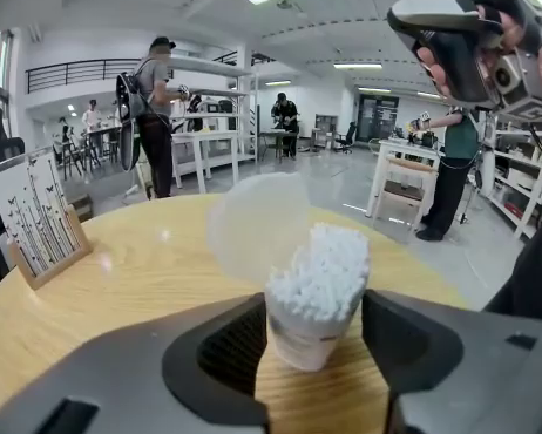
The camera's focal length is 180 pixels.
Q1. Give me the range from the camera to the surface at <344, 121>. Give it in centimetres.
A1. approximately 479.5 centimetres

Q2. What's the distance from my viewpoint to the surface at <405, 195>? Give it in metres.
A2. approximately 1.168 metres

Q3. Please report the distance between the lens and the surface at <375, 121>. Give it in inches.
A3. approximately 179.7 inches

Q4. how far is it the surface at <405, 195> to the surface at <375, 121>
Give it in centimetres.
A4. approximately 499.4 centimetres

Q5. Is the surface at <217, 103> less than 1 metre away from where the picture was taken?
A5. no

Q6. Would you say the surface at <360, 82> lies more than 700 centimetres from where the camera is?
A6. no

